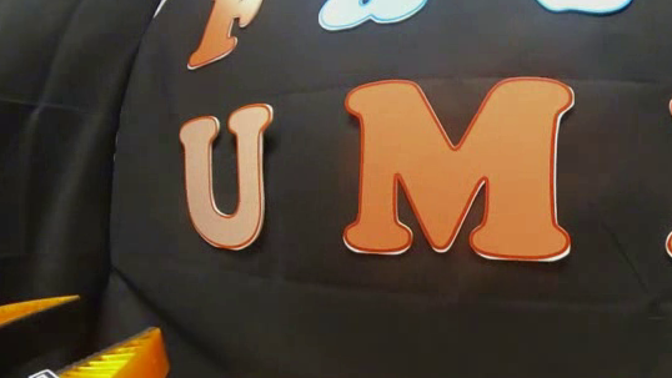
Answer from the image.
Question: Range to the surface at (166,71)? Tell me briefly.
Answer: Roughly 99.3 cm.

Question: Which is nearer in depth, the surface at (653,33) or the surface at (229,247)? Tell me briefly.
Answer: The surface at (653,33) is the nearer one.

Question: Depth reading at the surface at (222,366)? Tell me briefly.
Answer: Roughly 88.8 cm from the viewpoint.

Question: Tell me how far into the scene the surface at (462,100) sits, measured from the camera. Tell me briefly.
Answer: It's roughly 59.3 cm from the lens.

